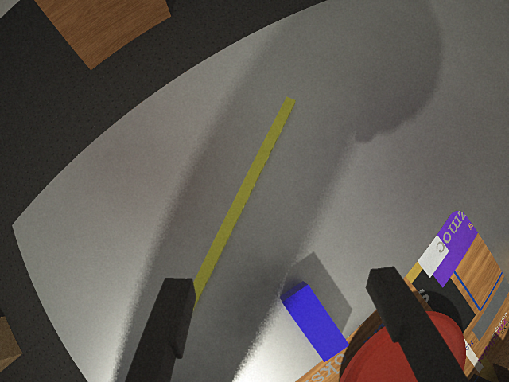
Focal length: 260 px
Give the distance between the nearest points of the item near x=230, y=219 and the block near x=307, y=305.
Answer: about 5.5 centimeters
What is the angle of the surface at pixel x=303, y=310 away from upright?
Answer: about 90 deg
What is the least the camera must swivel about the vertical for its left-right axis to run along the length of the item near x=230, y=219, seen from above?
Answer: about 64 deg
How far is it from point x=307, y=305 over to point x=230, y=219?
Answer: about 8.6 centimeters
